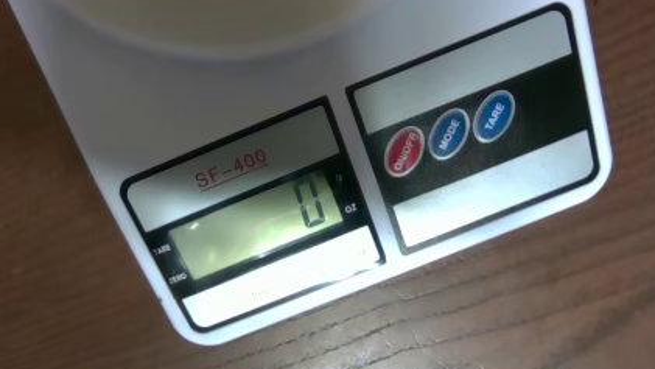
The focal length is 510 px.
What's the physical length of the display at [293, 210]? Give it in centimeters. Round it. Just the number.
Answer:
5
